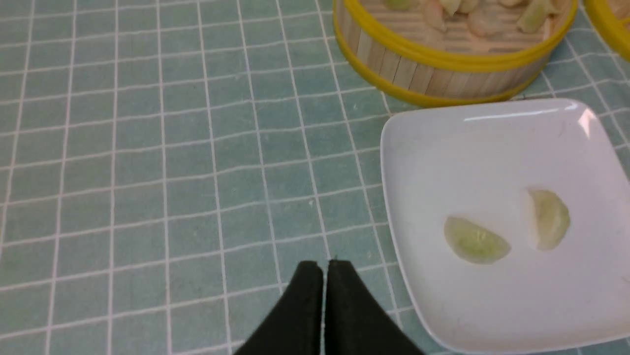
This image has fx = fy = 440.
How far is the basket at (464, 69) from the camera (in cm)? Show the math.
Actual size ≈ 21.3 cm
Edges: (343, 53), (551, 53)
Size in the image = 551 - 343 = 208 px
Depth = focal length × actual size / size in the image = 440 × 21.3 / 208 = 45.1 cm
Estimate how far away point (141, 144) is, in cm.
44.8
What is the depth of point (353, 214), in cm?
42.2
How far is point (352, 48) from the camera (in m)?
0.490
